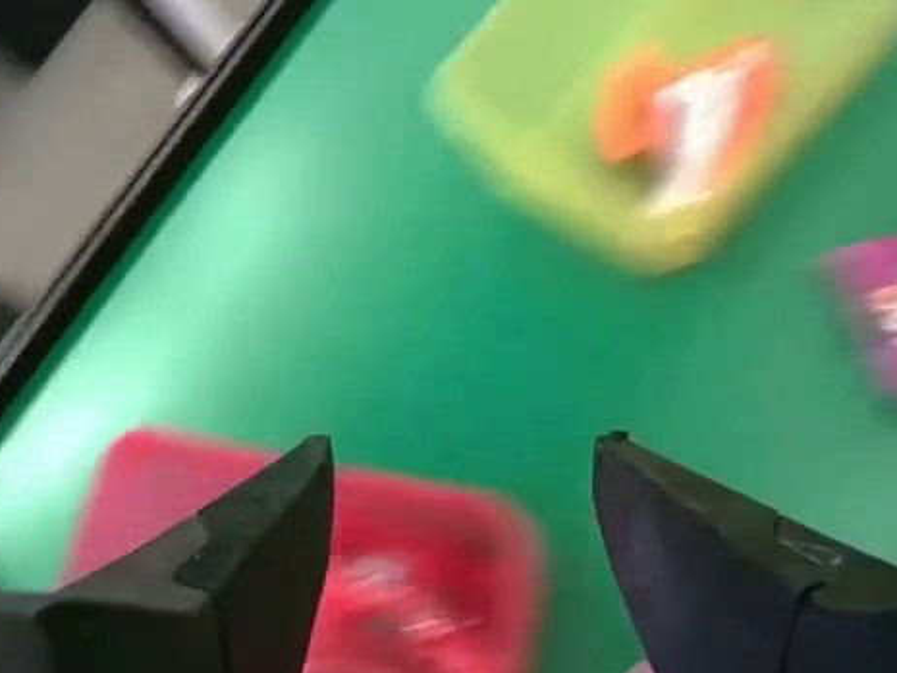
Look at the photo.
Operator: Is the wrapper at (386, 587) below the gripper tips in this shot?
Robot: Yes.
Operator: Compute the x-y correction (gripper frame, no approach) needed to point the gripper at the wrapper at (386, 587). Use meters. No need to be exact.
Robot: The gripper should go 0.02 m to the left and 0.11 m down.
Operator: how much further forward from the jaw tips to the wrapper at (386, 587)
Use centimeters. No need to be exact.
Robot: Roughly 9 cm.
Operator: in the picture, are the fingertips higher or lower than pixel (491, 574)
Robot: In the picture, the fingertips appear higher than pixel (491, 574).
